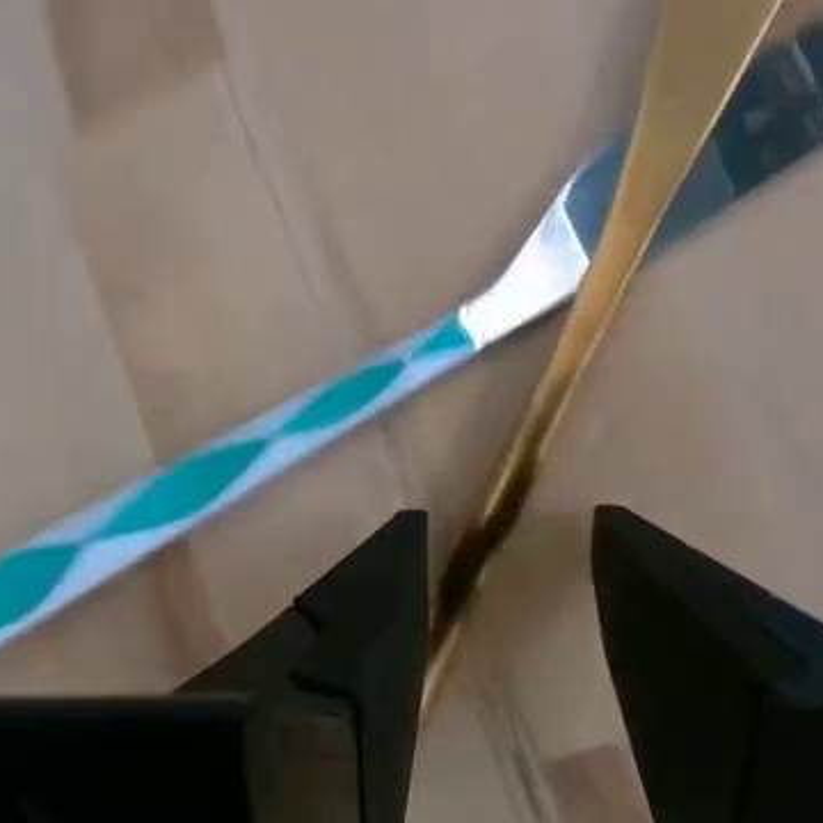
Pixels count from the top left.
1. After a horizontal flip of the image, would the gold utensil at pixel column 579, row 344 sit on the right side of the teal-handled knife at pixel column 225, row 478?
no
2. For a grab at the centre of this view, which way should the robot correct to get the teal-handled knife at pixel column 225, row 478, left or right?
left
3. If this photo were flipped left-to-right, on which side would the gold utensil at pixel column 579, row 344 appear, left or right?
left
